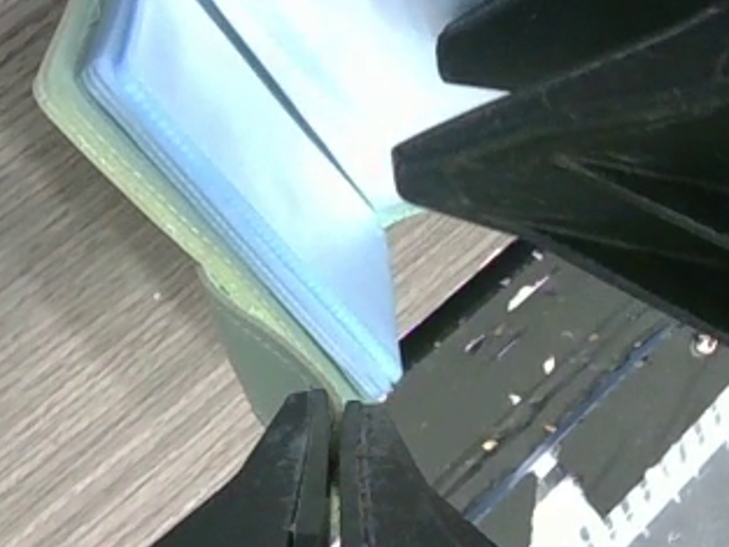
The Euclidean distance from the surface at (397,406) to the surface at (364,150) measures four inches.
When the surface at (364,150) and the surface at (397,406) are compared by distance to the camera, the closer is the surface at (364,150).
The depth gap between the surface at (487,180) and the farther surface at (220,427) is three inches.
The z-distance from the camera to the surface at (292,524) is four inches.
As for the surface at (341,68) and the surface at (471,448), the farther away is the surface at (471,448).
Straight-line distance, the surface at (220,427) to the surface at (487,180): four inches.
